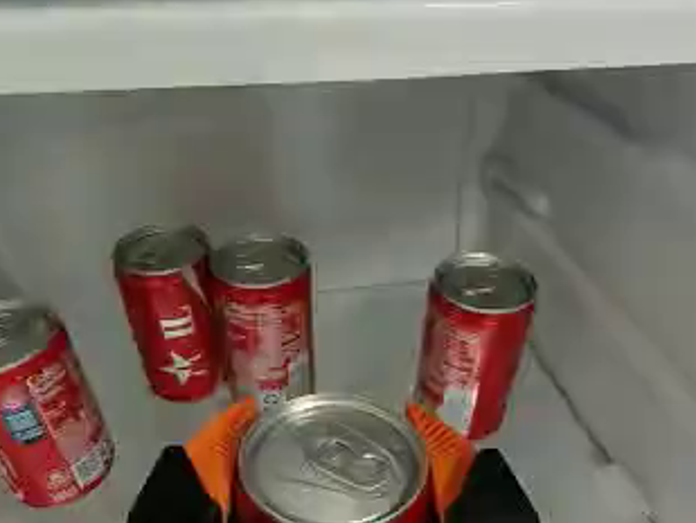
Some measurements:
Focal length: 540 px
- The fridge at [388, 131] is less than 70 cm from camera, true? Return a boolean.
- True
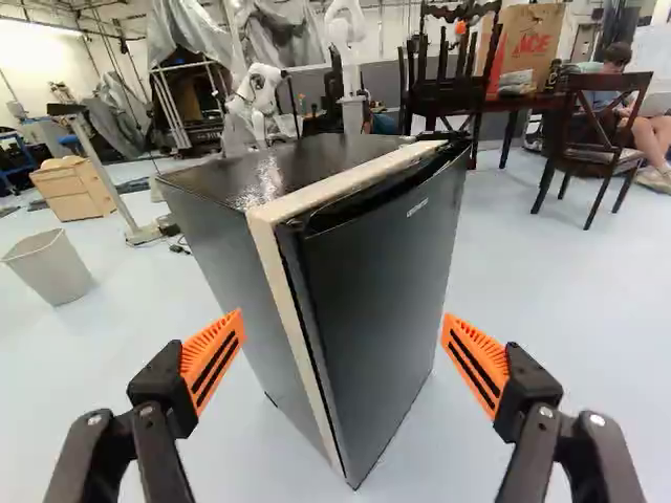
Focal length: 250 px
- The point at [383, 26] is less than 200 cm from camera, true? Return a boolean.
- False
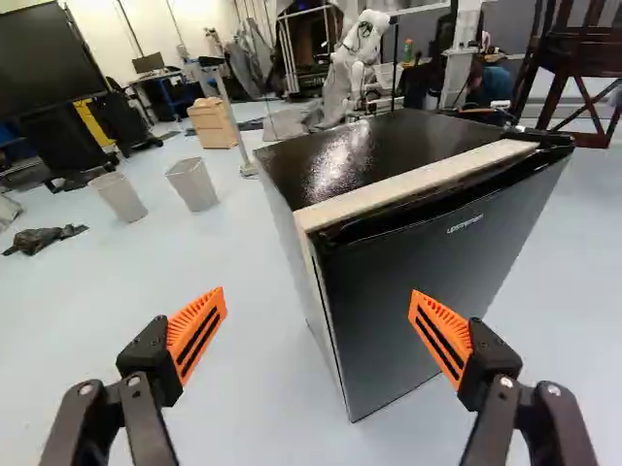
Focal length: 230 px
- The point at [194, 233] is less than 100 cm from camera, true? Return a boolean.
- False
